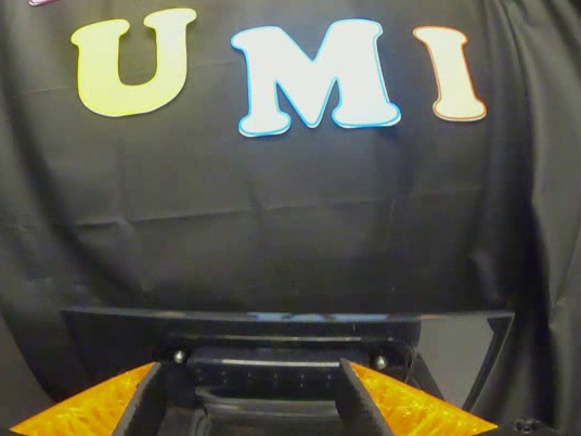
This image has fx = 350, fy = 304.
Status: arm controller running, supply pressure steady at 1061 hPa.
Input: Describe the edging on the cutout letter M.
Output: The letter M is pale with a blue outline around its edge.
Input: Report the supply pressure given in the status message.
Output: The supply pressure is 1061 hPa.
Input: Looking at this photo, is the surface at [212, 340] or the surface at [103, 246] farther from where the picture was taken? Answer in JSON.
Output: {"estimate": "surface at [103, 246]"}
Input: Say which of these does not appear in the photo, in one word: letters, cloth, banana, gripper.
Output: Banana.
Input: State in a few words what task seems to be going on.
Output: Unclear; perhaps handling cutout letters
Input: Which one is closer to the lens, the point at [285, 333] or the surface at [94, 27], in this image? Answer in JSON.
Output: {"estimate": "point at [285, 333]"}
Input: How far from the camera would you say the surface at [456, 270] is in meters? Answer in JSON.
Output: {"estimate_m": 0.841}
